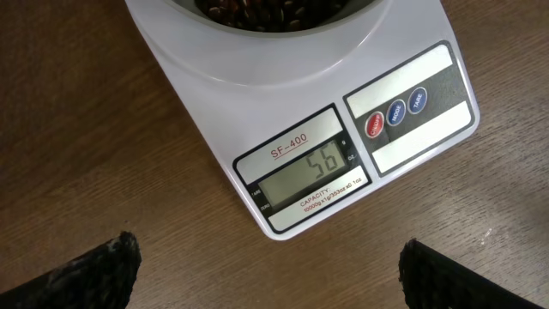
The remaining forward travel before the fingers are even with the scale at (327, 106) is eight centimetres.
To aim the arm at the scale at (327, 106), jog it three centimetres to the right and three centimetres up.
